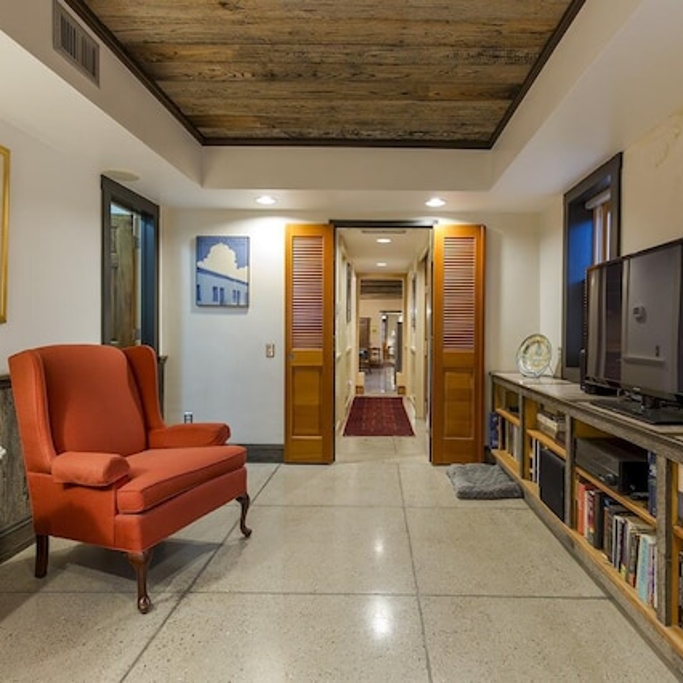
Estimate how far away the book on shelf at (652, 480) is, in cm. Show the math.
Endpoints: (652, 452), (652, 516)
Actual size ≈ 23.6 cm
Size in the image = 516 - 452 = 64 px
Focal length ≈ 450 px
Depth = focal length · actual size / size in the image = 450 · 23.6 / 64 = 165.9 cm
